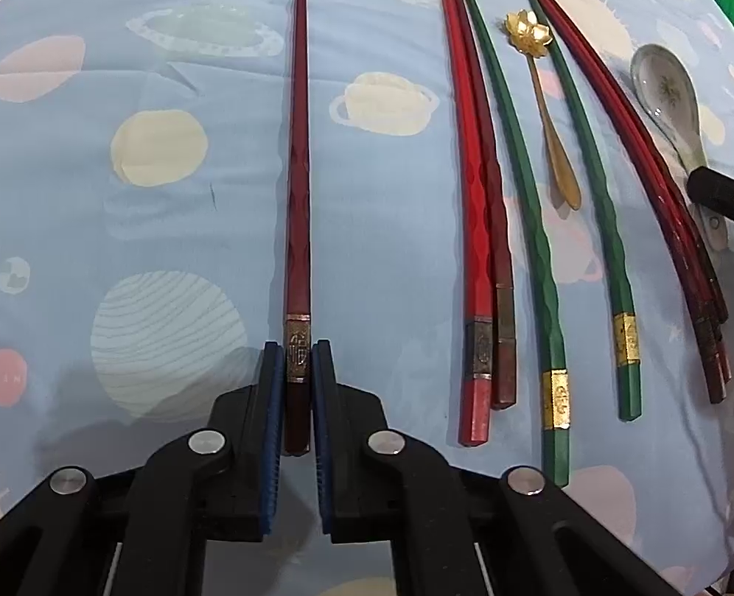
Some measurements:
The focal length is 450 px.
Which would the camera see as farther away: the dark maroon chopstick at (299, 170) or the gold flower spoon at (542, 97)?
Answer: The gold flower spoon
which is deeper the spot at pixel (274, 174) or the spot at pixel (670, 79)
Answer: The spot at pixel (670, 79)
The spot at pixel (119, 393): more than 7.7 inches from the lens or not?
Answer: No
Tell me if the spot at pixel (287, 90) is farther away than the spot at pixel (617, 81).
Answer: No
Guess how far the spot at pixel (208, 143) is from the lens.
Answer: 5.7 inches
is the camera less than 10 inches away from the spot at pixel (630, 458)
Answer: Yes
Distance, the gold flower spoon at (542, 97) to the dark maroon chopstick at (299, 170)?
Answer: 4.9 inches
